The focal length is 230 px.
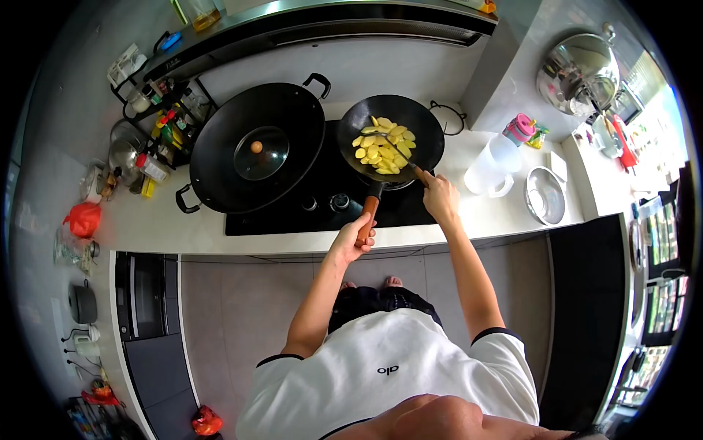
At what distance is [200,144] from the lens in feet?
1.980

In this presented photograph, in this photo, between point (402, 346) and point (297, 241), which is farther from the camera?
point (297, 241)

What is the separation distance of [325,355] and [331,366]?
0.092 ft

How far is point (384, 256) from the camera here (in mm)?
1409

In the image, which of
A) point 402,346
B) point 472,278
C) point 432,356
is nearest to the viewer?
point 432,356

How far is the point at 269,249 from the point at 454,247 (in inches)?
22.41

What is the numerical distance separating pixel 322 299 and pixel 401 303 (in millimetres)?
211

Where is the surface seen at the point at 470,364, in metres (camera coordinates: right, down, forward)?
(0.152, 0.187, 0.215)

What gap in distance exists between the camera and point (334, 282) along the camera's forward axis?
1.483ft

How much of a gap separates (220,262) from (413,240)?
134.4cm

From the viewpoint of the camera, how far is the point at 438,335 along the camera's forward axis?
0.975 ft

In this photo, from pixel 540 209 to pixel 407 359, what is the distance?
2.735 ft

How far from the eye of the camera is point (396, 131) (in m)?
0.694

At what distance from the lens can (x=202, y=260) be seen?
54.40 inches

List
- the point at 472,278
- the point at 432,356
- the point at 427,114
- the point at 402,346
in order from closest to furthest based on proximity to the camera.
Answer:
the point at 432,356, the point at 402,346, the point at 472,278, the point at 427,114

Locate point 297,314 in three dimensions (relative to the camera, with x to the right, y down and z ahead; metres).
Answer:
(-0.113, 0.196, 0.424)

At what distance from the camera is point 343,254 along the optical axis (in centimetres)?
45.6

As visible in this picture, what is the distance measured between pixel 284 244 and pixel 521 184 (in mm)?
954

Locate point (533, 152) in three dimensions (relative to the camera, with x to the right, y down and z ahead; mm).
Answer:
(842, -309, 757)

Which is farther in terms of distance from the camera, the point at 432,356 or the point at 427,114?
the point at 427,114

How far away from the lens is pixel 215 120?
2.030 feet

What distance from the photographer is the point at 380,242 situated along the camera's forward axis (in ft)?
2.260

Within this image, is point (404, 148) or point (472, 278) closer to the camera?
point (472, 278)
